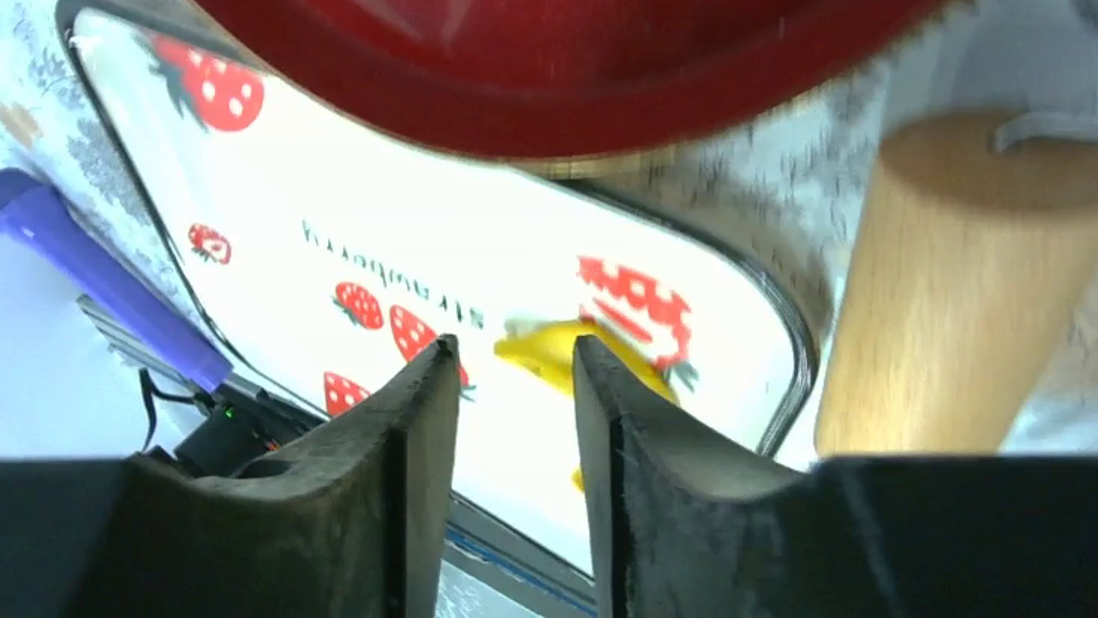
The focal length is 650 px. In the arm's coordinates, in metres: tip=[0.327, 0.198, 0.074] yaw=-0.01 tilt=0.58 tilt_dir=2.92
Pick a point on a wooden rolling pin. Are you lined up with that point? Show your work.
Wooden rolling pin: at (989, 226)
Going straight down, the gripper lands at: (623, 216)
Error right in the picture: about 0.075 m
Error up in the picture: about 0.047 m
Picture right, in the arm's axes = (cos(yaw), sin(yaw)) = (cos(-0.01), sin(-0.01)) = (1.000, -0.010)
Picture up, in the arm's axes = (-sin(yaw), cos(yaw)) = (0.010, 1.000)
Move = error right * picture right + error up * picture up = 0.075 * (1.000, -0.010) + 0.047 * (0.010, 1.000) = (0.075, 0.046) m
New position = tip + move = (0.327, 0.198) + (0.075, 0.046) = (0.402, 0.244) m
Length of the move = sqrt(0.075^2 + 0.046^2) = 0.088 m
Lined up (within 0.02 m)? 0.088 >= 0.02, so no
